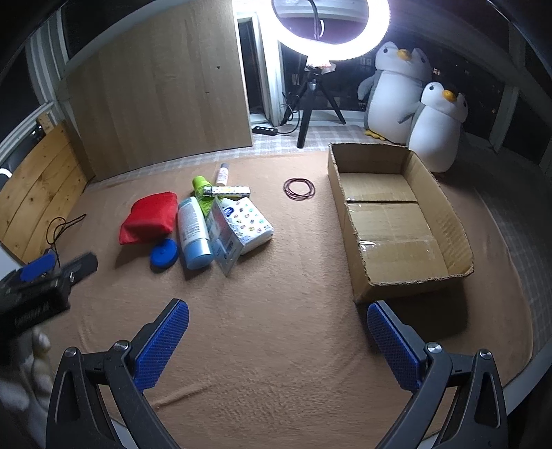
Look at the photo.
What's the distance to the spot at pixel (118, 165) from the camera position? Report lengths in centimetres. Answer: approximately 48.5 cm
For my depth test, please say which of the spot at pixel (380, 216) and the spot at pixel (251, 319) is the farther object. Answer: the spot at pixel (380, 216)
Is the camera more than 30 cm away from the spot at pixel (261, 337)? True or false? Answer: false
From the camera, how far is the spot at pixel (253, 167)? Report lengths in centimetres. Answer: approximately 41.5 cm
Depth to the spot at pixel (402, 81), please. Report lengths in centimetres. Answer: approximately 31.9 cm
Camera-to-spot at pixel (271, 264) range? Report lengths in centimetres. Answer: approximately 28.8 cm
